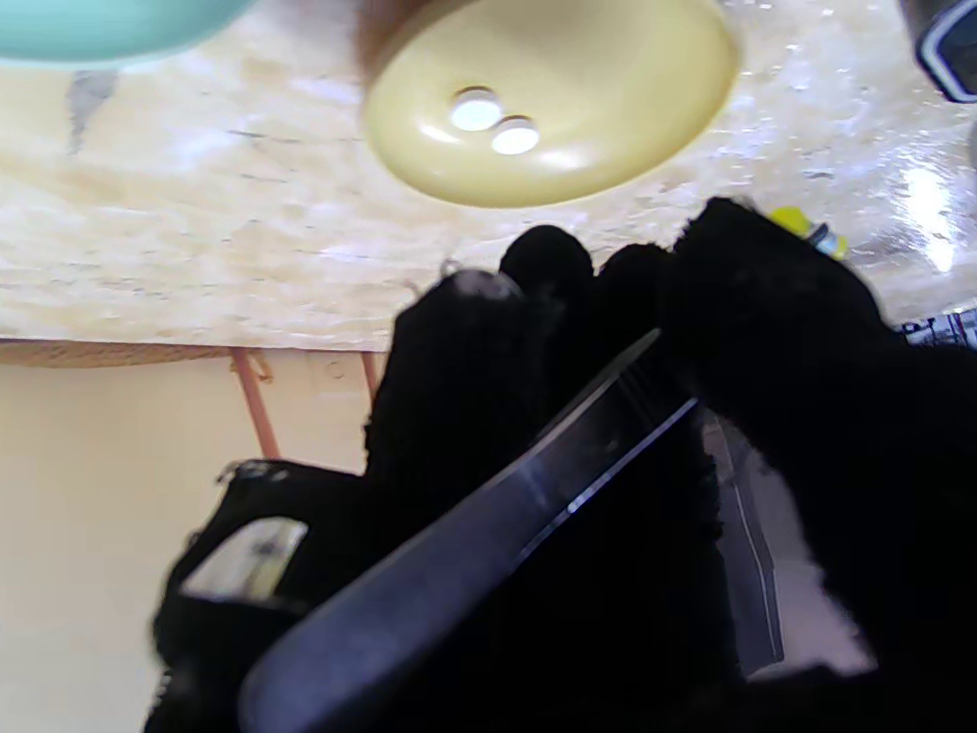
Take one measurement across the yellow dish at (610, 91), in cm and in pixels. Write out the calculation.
Physical size: about 9.8 cm
Edge pixels: (362, 104), (725, 104)
Size in pixels = 725 - 362 = 363 px
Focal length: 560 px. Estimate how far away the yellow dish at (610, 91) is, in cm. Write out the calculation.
Depth = focal length * physical size / size in pixels = 560 * 9.8 / 363 = 15.1 cm
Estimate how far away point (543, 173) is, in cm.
18.8
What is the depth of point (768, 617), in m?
0.82
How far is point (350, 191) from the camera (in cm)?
21.8
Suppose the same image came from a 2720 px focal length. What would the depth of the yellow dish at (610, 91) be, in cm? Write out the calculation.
Depth = focal length * physical size / size in pixels = 2720 * 9.8 / 363 = 73.4 cm
